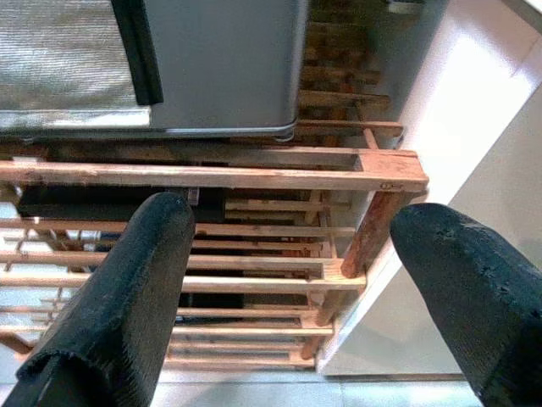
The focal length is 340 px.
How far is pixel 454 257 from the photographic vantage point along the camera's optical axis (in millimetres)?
74

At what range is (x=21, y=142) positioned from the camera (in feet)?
0.93

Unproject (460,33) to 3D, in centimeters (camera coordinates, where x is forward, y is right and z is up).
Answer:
(22.7, 12.5, 11.0)

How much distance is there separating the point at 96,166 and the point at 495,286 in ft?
0.95

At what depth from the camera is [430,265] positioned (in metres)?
0.08

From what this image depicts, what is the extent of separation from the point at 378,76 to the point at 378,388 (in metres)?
0.67

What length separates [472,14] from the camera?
213mm

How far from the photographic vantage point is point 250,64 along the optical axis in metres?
0.23

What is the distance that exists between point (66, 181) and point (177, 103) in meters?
0.12

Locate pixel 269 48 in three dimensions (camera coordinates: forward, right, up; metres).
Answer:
(0.224, -0.001, 0.098)

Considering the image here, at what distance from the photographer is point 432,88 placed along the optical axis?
0.27 metres

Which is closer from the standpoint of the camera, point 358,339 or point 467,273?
point 467,273

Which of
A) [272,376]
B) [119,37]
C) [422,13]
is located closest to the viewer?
[119,37]

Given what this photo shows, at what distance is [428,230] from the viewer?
8.4 cm

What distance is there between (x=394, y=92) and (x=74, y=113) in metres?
0.28

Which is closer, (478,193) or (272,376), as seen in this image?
(478,193)

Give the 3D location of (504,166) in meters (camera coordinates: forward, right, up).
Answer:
(0.218, 0.149, 0.021)

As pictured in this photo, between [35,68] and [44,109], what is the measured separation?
3.4 cm

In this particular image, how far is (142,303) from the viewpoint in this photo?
6.4 cm

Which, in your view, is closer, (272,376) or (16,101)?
(16,101)

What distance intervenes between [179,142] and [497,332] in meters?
0.27

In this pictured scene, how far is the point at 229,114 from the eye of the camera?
0.860 feet

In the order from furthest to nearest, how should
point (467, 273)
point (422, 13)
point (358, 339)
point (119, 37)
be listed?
point (358, 339), point (422, 13), point (119, 37), point (467, 273)
